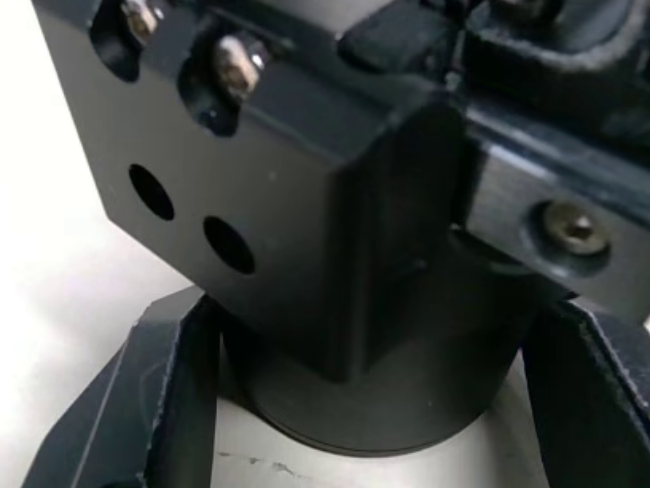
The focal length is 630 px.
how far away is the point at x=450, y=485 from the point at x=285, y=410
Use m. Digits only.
0.026

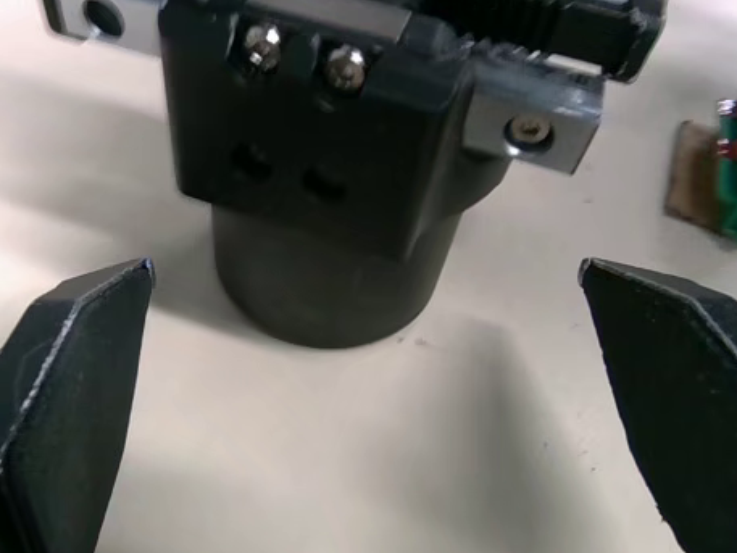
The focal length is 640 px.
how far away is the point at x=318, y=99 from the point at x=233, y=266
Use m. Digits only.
0.051

